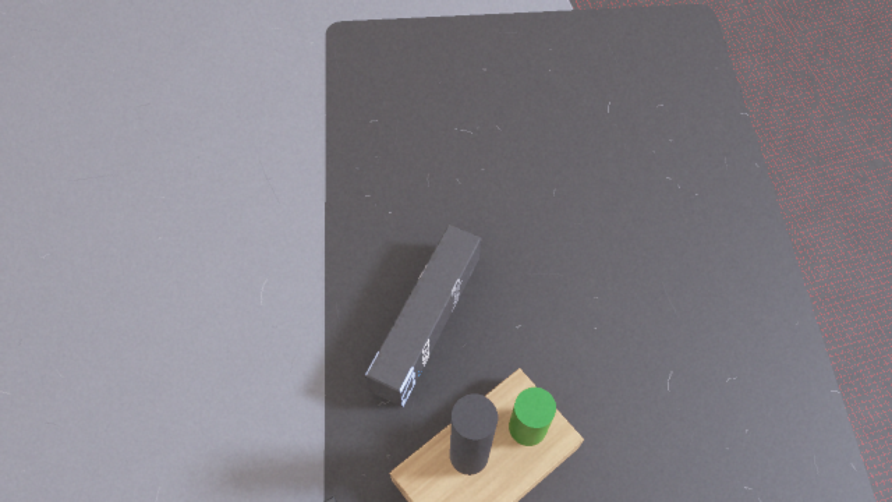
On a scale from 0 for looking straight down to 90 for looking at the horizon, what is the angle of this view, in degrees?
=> 28
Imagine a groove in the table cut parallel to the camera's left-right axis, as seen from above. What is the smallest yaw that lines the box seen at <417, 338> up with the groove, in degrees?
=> 64
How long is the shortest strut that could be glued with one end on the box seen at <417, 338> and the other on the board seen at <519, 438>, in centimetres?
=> 2.5
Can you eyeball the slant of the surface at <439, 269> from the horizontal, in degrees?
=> 0
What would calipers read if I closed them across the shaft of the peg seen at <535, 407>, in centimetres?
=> 1.9
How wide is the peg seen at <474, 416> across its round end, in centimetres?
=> 1.9
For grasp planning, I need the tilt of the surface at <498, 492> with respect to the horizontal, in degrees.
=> 0
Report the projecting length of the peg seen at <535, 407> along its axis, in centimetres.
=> 3.2
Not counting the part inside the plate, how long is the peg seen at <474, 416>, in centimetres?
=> 6.5
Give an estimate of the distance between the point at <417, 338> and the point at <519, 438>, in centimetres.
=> 7.0
